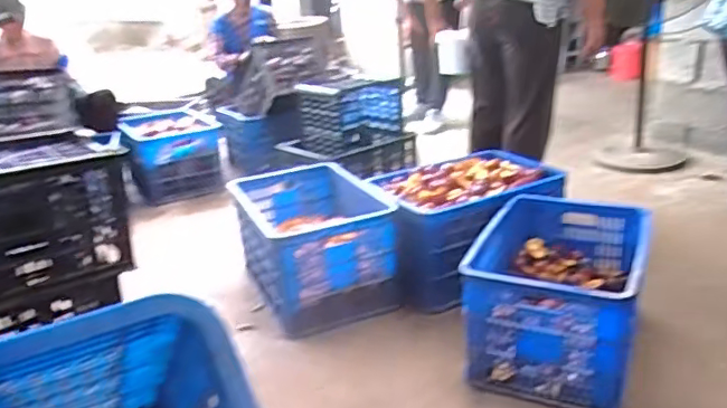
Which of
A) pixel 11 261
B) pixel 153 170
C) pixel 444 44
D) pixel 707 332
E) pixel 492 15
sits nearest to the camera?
pixel 11 261

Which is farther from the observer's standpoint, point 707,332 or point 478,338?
point 707,332

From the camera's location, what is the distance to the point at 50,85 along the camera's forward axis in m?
2.562

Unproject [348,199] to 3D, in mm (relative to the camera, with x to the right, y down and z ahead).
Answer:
(-52, -15, 2139)

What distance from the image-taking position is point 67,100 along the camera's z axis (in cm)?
253.2

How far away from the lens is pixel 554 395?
1.350m

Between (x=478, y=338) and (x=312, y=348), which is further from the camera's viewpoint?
(x=312, y=348)

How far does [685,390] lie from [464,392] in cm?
48.3

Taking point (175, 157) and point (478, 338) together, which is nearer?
point (478, 338)

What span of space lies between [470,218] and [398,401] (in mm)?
528

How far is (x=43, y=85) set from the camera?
8.473 feet

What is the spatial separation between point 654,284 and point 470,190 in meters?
0.711

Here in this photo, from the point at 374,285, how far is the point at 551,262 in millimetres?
488

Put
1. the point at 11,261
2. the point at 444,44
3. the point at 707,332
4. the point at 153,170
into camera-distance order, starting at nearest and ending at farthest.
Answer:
the point at 11,261
the point at 707,332
the point at 444,44
the point at 153,170

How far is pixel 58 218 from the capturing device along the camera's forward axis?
1.402m

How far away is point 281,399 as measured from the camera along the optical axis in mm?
1407

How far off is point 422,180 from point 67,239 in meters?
0.970

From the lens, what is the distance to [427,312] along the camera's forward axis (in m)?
1.718

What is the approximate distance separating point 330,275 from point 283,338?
20.7 centimetres

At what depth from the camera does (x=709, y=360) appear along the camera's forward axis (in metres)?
1.470

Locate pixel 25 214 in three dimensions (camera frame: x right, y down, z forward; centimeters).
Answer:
(-73.8, 2.2, 136.7)

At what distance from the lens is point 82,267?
143.1cm

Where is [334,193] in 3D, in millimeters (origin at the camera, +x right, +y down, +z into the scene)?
(-97, -34, 2129)
